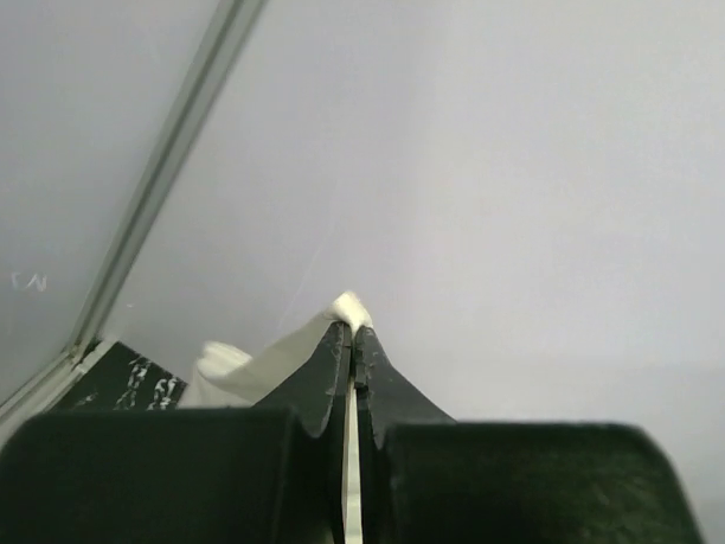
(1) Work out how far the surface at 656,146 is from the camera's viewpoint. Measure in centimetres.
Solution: 47 centimetres
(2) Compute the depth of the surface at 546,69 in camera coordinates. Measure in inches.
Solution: 18 inches
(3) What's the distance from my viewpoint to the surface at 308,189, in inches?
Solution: 22 inches
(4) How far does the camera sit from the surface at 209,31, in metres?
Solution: 0.46 metres
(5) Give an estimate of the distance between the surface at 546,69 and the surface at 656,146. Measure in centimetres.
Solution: 14 centimetres
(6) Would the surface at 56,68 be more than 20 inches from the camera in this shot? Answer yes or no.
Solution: no
